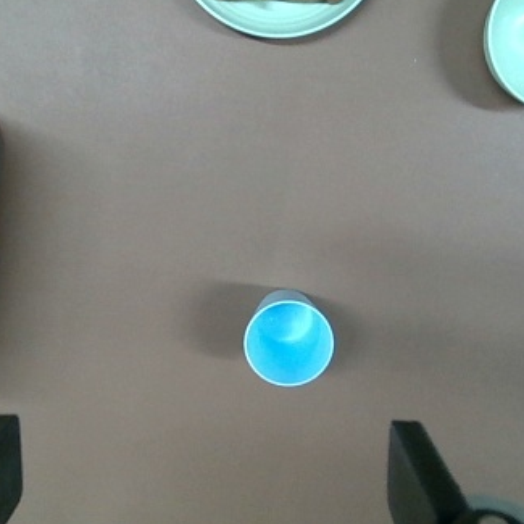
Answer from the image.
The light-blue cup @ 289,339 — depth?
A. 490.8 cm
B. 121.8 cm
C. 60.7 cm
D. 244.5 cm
C.
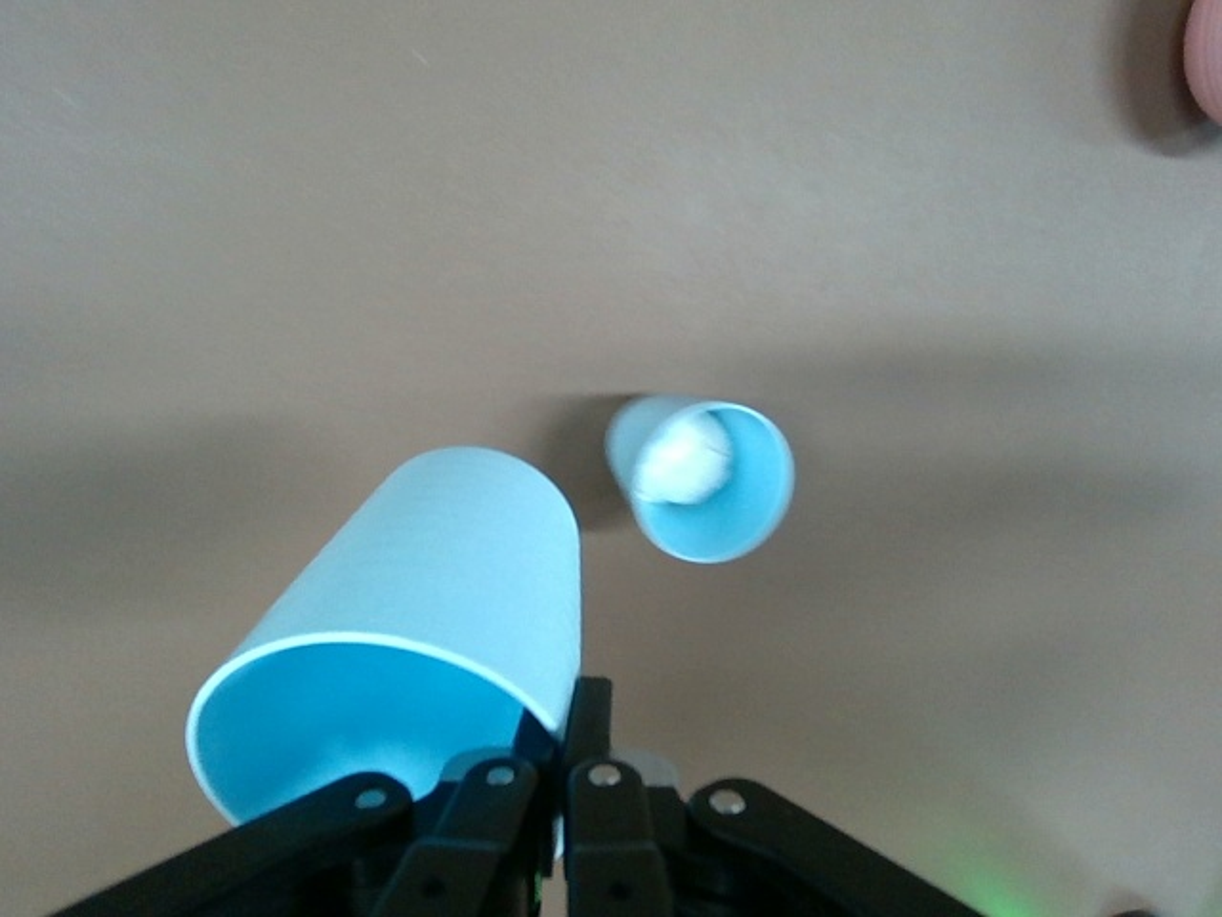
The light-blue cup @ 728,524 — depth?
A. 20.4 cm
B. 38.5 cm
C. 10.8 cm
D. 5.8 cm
B.
